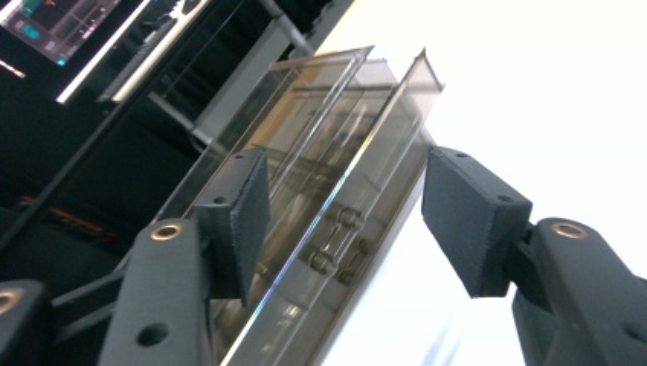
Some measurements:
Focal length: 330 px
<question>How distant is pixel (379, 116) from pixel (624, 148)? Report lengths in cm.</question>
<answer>14.1</answer>
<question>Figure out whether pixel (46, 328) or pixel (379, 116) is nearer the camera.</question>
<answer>pixel (46, 328)</answer>
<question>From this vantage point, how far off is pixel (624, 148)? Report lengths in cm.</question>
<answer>18.8</answer>
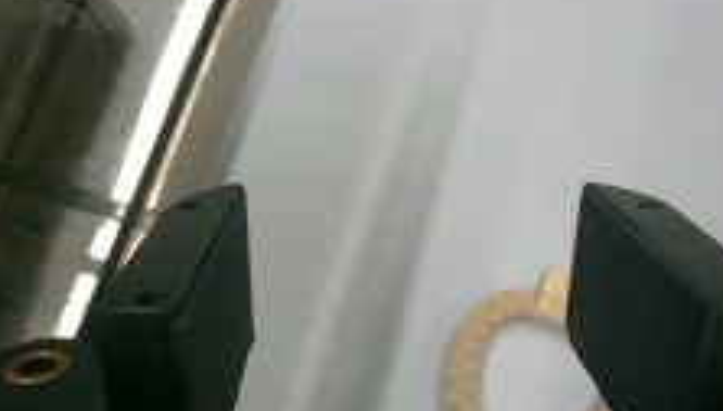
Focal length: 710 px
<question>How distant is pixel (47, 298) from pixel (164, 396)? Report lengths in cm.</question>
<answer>18.3</answer>
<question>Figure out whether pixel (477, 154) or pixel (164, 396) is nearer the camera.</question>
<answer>pixel (164, 396)</answer>
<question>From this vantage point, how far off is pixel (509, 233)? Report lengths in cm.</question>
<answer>22.6</answer>
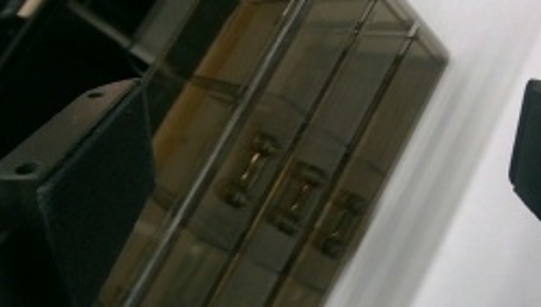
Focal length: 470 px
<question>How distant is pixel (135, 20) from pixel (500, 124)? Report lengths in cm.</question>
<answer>160.8</answer>
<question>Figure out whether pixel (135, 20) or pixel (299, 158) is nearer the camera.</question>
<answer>pixel (299, 158)</answer>
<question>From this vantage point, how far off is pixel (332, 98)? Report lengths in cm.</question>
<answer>22.9</answer>
